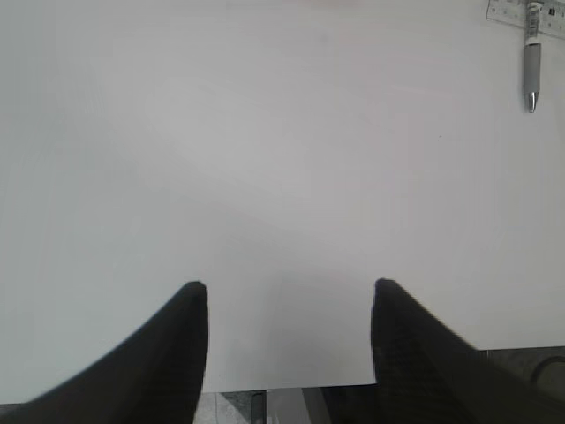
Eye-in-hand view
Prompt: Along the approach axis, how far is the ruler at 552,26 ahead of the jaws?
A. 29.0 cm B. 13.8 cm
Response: A

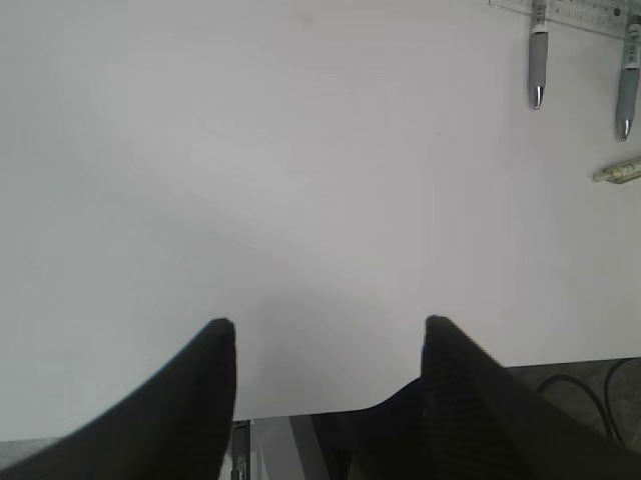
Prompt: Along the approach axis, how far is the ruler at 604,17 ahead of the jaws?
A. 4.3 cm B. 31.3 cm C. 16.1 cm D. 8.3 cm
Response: B

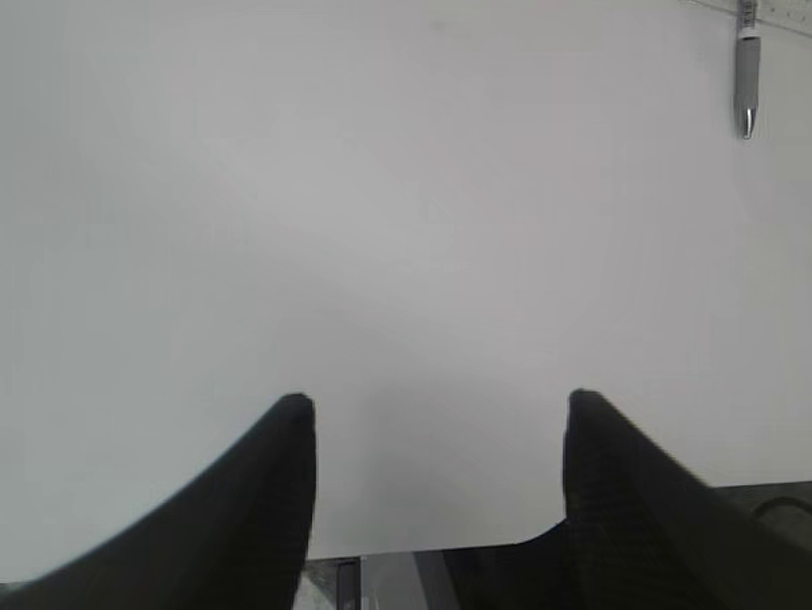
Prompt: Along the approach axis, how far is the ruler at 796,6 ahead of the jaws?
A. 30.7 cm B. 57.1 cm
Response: A

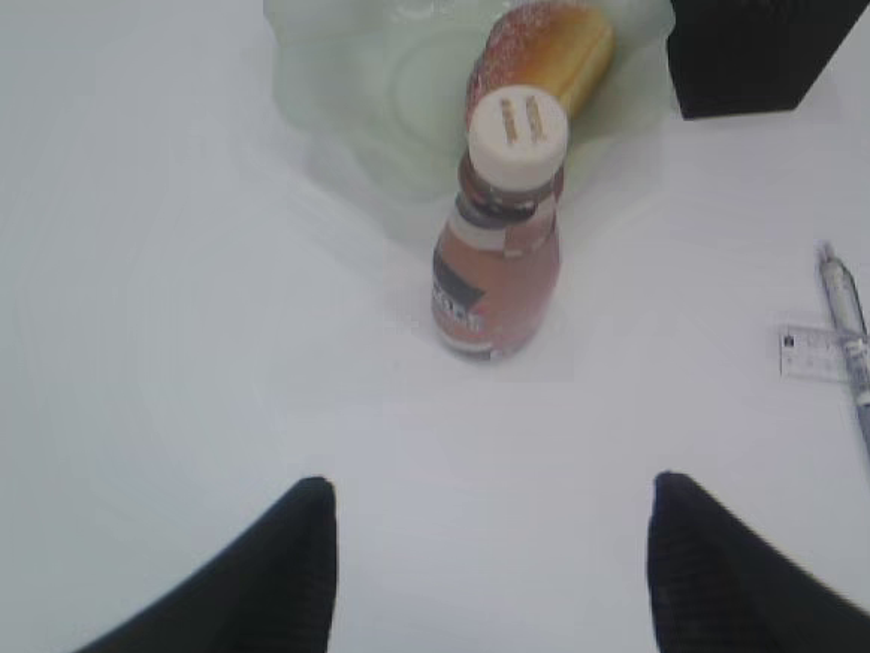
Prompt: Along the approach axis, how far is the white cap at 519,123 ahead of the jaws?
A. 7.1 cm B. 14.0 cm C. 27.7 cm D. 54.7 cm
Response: B

